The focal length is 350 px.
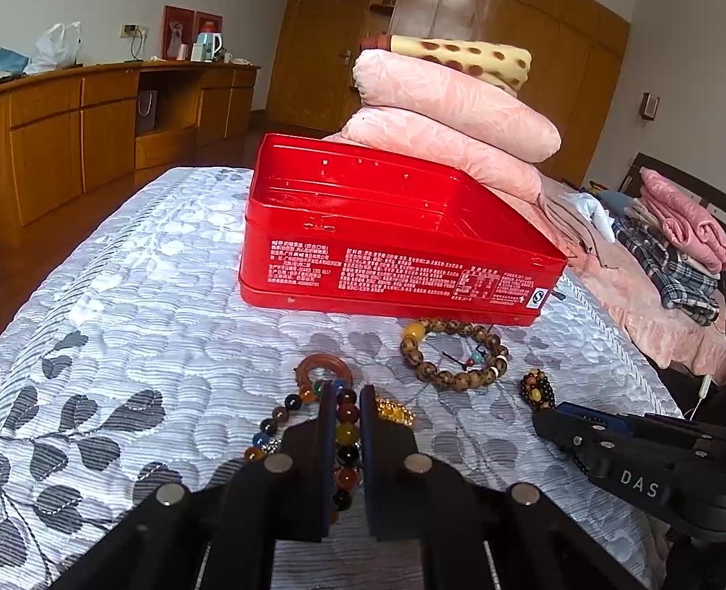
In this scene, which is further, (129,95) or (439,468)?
(129,95)

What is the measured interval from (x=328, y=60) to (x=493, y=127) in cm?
330.3

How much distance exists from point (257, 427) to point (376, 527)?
98 millimetres

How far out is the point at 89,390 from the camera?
0.13m

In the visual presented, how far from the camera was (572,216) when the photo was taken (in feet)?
2.91

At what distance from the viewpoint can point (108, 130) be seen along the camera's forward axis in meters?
1.17

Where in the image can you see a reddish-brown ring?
[323,369]

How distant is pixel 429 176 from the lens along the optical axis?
41.8 cm

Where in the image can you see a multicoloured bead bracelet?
[345, 440]

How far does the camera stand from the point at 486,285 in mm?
239

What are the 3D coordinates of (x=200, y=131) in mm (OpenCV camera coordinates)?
(-1069, -1109, 1975)

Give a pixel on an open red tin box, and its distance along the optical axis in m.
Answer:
(391, 236), 0.201 m

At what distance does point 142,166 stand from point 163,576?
2.01m

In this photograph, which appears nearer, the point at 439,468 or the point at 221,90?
the point at 439,468

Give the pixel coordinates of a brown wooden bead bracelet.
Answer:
(453, 355)

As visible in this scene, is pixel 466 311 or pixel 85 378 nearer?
pixel 85 378

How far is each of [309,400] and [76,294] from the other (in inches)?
6.76

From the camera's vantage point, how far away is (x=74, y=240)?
96.9 cm

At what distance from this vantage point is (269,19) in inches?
110.71

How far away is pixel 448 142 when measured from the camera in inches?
36.36

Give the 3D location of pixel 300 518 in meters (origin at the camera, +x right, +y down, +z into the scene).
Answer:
(-0.012, 0.045, 0.059)

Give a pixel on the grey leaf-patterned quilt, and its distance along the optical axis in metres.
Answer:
(118, 338), 0.159 metres

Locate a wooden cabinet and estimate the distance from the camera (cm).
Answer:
(90, 128), 105.5 cm
